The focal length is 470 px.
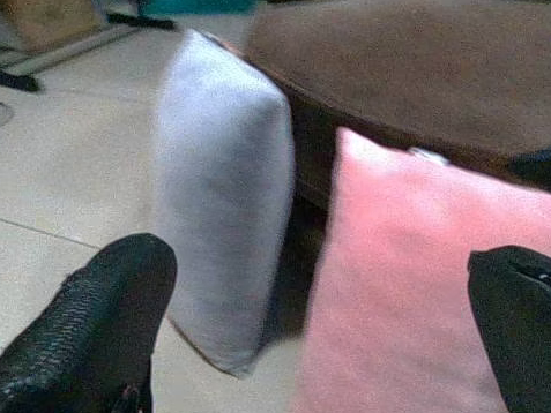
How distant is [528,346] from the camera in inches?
3.07

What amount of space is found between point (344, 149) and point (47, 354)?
43.3cm

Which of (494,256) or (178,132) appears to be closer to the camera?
(494,256)

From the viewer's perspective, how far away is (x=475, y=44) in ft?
1.571

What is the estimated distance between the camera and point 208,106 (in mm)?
501

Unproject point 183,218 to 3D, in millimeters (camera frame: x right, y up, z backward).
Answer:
(-110, -15, -568)

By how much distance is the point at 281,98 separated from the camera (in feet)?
1.516

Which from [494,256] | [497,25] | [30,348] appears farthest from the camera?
[497,25]

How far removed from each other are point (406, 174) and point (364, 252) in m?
0.080

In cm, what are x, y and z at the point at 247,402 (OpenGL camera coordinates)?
(-3.6, -26.4, -62.6)

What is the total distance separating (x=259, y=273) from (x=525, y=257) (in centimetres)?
51.1

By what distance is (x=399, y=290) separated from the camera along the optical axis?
0.417 metres

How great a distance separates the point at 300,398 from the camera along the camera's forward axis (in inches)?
21.21

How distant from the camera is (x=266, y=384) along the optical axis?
64.5cm

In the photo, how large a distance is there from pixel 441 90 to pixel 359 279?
0.198 metres

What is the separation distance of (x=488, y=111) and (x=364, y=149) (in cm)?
11.6

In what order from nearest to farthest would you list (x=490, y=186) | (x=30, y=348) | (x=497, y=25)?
(x=30, y=348) → (x=490, y=186) → (x=497, y=25)

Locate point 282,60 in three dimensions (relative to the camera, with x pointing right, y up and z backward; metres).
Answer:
(0.010, 0.175, -0.571)

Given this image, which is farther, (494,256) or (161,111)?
(161,111)

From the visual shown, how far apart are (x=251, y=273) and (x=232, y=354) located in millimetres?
139

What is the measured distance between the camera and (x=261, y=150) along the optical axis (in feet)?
1.597

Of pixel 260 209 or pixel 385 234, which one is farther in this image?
pixel 260 209

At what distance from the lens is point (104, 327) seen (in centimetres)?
6.7
